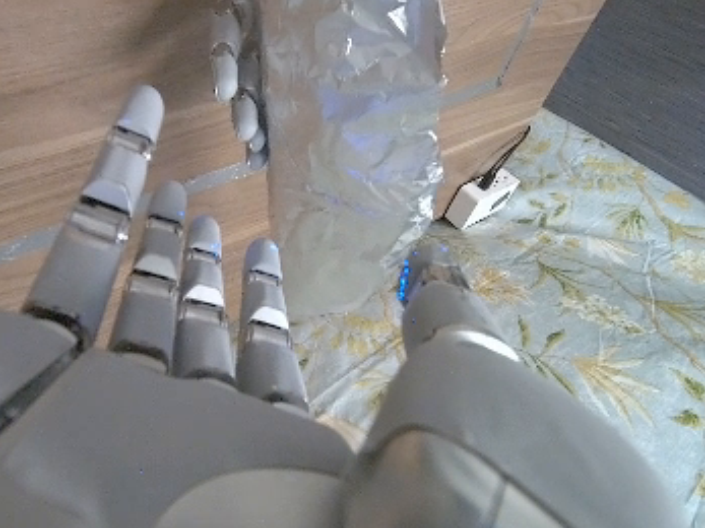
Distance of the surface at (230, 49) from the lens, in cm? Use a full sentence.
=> The surface at (230, 49) is at a depth of 26.2 centimeters.
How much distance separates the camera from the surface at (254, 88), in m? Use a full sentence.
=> The estimated depth of the surface at (254, 88) from the camera is 0.272 meters.
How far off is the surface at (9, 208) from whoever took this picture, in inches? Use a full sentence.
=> The camera is separated from the surface at (9, 208) by 11.8 inches.
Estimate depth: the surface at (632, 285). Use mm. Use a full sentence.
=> In camera coordinates, the surface at (632, 285) has a depth of 849 millimeters.
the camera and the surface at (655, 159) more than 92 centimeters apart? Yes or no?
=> Yes
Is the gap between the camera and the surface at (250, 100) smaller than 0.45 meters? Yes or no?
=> Yes
